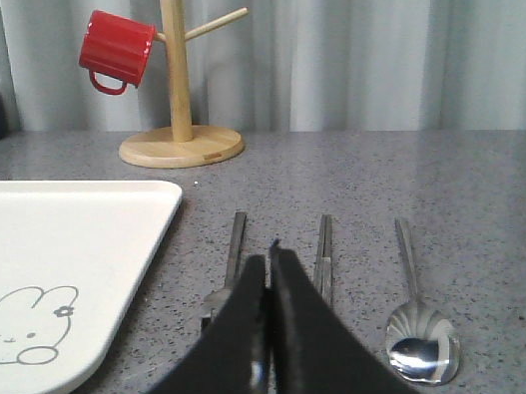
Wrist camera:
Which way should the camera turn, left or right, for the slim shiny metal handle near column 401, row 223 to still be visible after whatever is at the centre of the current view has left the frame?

right

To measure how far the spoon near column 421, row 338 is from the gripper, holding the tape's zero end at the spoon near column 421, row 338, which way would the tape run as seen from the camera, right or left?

left

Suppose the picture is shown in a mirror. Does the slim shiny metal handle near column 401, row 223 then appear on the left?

yes

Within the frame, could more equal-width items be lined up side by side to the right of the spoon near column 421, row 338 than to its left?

no

